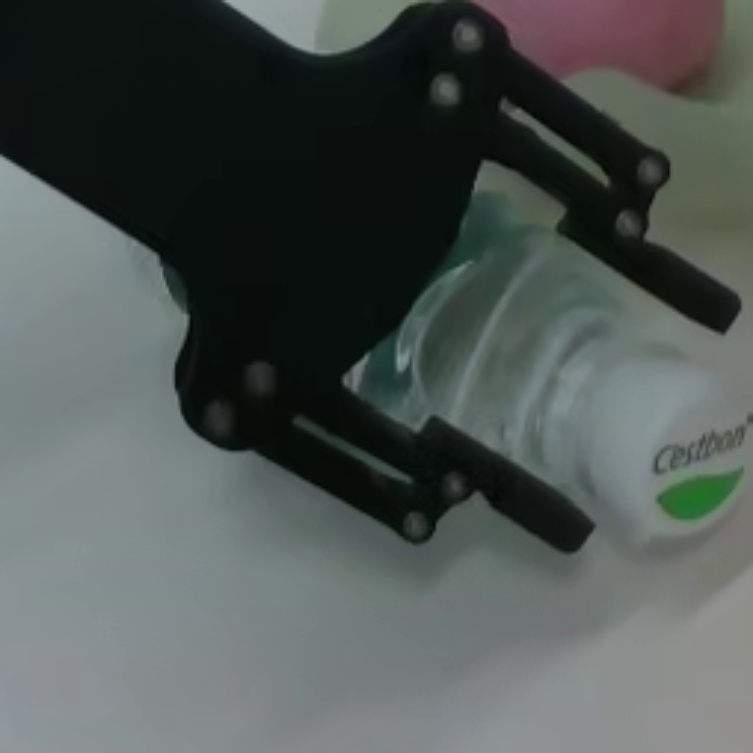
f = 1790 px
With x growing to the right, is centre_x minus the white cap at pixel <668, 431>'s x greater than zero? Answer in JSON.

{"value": "no"}

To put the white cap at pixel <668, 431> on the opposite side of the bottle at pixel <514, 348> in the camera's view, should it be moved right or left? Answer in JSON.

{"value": "left"}

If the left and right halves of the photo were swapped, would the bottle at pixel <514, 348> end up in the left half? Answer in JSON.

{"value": "yes"}

